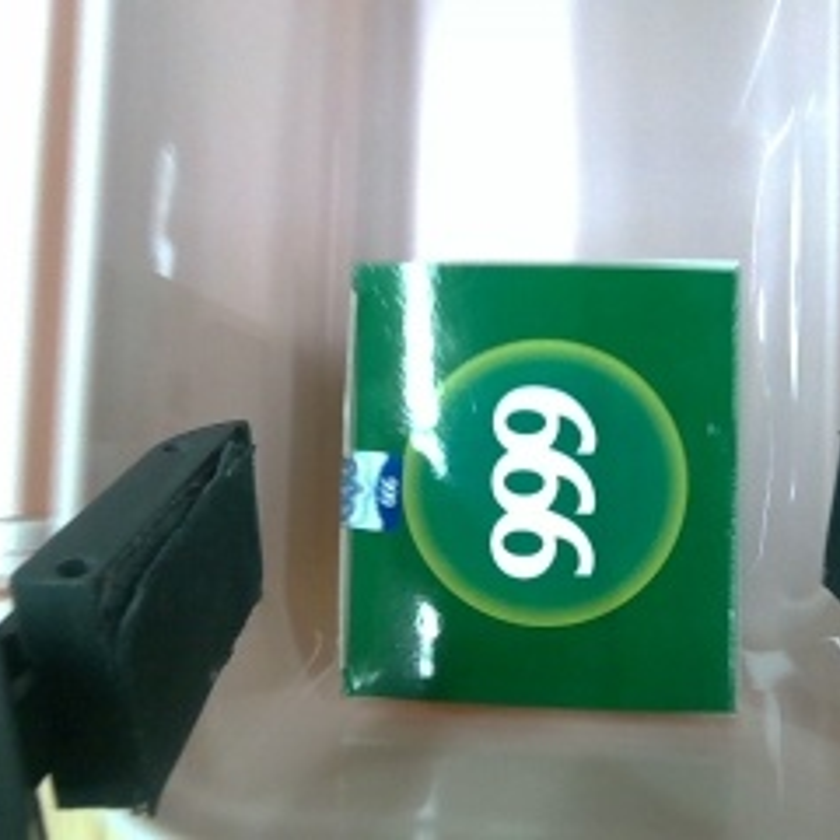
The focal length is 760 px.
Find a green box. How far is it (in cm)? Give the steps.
Pixel: (540, 481)
Edges: (540, 267), (540, 705)
Apparent size = 705 - 267 = 438 px
Real size ≈ 8.8 cm
Depth = focal length * real size / apparent size = 760 * 8.8 / 438 = 15.3 cm
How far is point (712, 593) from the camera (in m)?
0.15
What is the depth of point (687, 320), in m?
0.15
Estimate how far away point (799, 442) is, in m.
0.23
